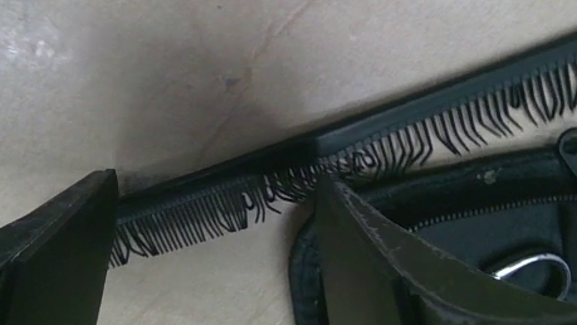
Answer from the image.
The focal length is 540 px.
To be level with the black comb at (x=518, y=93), the gripper must still advance 22 millimetres.
The side of the gripper that the black comb is on is the right.
